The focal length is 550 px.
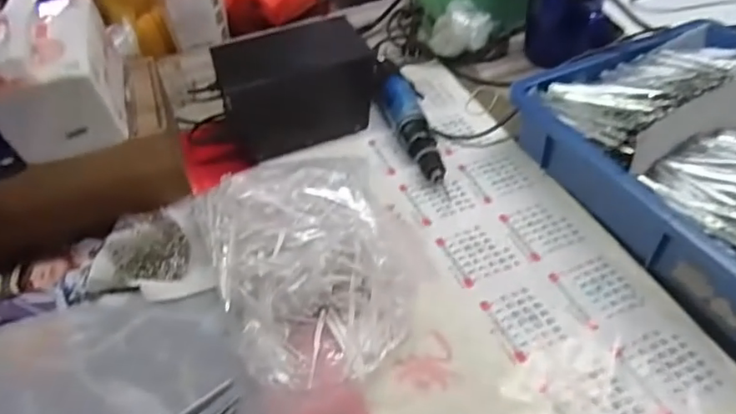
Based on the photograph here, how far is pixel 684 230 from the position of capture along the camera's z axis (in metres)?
0.433

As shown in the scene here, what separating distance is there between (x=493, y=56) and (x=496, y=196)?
0.853ft

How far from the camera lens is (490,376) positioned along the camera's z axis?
43.5 cm

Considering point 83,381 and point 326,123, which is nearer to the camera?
point 83,381

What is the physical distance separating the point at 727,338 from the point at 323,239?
333 mm

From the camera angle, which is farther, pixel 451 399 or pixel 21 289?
pixel 21 289

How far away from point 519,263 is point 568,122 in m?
0.151

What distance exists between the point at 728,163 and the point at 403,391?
34.7 centimetres

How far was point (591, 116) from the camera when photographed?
54.6 cm

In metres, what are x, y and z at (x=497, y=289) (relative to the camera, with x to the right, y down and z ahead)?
(0.116, 0.073, 0.491)

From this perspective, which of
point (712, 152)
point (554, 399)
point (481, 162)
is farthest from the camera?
point (481, 162)

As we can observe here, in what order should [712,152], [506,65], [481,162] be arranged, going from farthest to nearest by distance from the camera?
[506,65] > [481,162] > [712,152]

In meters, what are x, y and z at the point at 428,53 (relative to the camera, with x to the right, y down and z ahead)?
(0.082, -0.209, 0.750)

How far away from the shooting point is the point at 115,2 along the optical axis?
2.569 ft

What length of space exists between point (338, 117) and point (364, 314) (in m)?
0.256

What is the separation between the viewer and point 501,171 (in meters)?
0.597

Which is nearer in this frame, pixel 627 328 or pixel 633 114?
pixel 627 328

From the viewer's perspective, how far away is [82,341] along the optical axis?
0.481 m

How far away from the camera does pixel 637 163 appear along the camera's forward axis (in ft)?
1.547

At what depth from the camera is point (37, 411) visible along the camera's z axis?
437 millimetres

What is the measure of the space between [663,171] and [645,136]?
0.052 meters

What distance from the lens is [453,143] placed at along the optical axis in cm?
62.9

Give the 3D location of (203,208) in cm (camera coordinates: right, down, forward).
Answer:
(-15.8, 0.1, 52.7)
